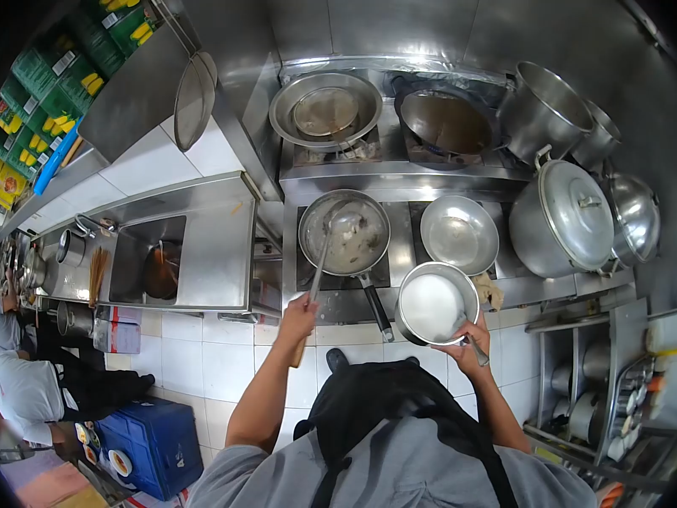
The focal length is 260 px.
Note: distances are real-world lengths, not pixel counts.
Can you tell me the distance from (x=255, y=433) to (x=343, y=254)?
0.577 meters

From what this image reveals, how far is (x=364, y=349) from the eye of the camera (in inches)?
56.91

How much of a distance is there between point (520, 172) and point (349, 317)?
87.7 centimetres

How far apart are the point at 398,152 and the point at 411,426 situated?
825 mm

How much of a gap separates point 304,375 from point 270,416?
1.059 meters

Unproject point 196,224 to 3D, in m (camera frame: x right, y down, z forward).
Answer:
(-0.517, -0.110, 0.849)

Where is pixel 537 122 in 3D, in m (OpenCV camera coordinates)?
(0.697, -0.467, 0.626)

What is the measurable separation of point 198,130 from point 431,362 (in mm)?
1547

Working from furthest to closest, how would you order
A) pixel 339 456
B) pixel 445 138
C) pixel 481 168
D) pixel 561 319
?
1. pixel 561 319
2. pixel 445 138
3. pixel 481 168
4. pixel 339 456

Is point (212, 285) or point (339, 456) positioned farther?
point (212, 285)

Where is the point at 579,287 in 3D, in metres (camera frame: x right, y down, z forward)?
(1.024, 0.132, 0.743)

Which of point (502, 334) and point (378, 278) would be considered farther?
point (502, 334)

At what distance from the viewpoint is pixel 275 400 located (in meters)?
0.430

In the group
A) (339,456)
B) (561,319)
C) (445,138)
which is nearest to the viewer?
(339,456)

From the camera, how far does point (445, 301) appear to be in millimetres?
548

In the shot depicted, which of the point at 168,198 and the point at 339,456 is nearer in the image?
the point at 339,456

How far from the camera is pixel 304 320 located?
55.3 centimetres

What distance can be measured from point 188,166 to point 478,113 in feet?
3.568

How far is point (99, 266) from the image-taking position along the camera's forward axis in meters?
0.793

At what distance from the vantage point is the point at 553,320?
1.362 m

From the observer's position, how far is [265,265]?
155.2 centimetres

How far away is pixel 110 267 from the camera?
0.807 m

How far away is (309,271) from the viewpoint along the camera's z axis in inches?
31.74
